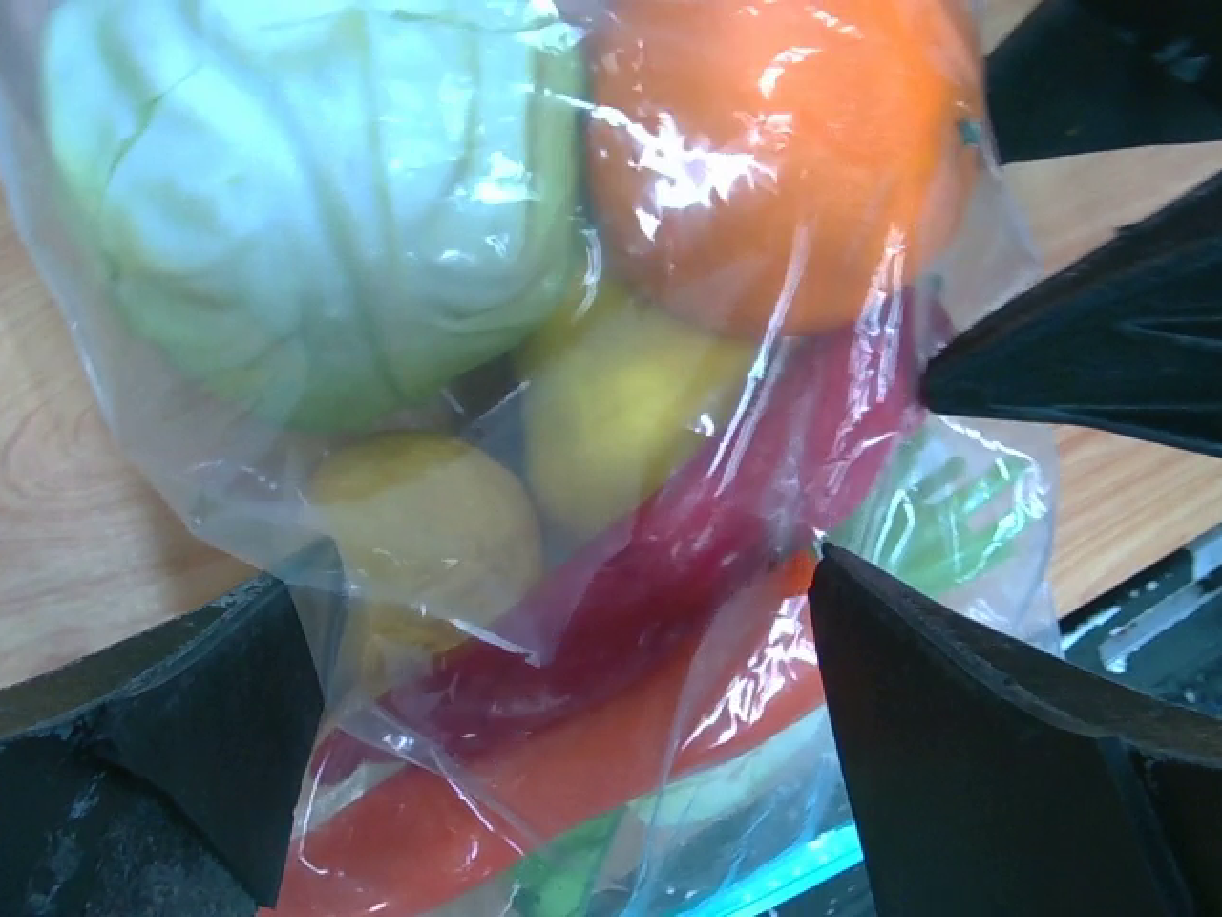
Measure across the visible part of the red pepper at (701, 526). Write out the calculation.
Physical size ≈ 11.2 cm
Edges: (440, 753), (914, 341)
Size in the image = √((914 − 440)² + (753 − 341)²) = 628 px
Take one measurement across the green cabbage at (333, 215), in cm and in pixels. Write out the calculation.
Physical size ≈ 7.5 cm
Edges: (73, 215), (573, 215)
Size in the image = 573 − 73 = 500 px
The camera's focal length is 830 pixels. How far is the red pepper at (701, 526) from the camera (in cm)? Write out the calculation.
Distance from the camera = focal length × physical size ÷ size in the image = 830 × 11.2 ÷ 628 = 14.8 cm
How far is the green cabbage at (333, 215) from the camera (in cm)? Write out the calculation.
Distance from the camera = focal length × physical size ÷ size in the image = 830 × 7.5 ÷ 500 = 12.4 cm
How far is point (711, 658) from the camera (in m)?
0.146
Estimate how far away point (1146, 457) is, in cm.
31.8
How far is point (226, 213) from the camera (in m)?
0.120
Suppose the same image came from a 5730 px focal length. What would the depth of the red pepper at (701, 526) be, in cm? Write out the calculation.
Distance from the camera = focal length × physical size ÷ size in the image = 5730 × 11.2 ÷ 628 = 102.2 cm
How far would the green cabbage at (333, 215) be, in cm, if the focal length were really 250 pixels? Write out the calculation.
Distance from the camera = focal length × physical size ÷ size in the image = 250 × 7.5 ÷ 500 = 3.8 cm
